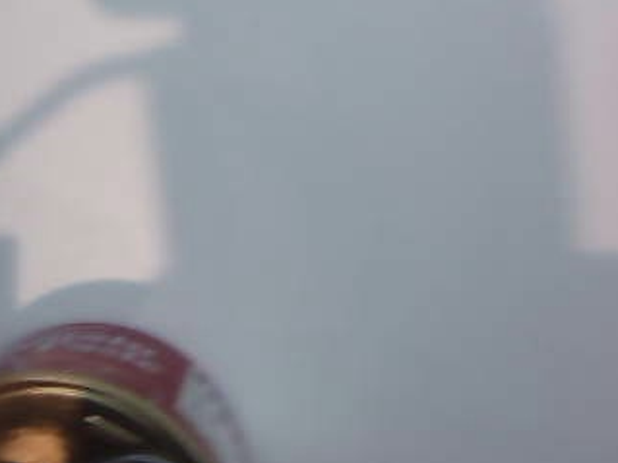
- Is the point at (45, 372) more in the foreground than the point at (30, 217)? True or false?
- true
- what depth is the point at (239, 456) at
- 160 mm
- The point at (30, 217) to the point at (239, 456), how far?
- 57 mm
